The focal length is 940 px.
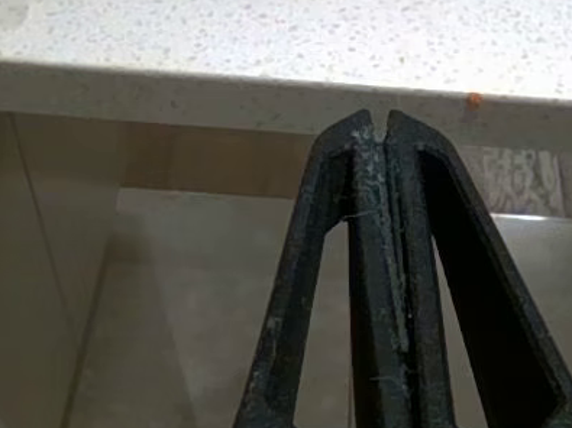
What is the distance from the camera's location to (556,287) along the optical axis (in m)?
1.44

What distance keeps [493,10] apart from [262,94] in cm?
13.7

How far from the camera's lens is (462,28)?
496mm

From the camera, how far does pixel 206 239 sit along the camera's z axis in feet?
4.85

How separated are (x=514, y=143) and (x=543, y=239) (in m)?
1.06

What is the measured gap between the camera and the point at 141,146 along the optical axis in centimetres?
159.4

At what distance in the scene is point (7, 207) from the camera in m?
0.88

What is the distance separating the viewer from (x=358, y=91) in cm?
46.2

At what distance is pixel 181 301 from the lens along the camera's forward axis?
4.614ft

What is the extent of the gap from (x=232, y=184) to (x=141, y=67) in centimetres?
109.0

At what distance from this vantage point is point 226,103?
476 millimetres

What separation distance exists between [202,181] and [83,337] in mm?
387

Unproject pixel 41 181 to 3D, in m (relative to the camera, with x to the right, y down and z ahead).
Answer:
(-0.252, -0.034, 0.982)

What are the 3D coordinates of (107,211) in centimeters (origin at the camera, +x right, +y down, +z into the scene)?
(-24.7, -0.4, 132.2)

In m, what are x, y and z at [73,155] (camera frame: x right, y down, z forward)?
(-0.245, -0.068, 1.095)

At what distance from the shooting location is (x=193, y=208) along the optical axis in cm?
151.6
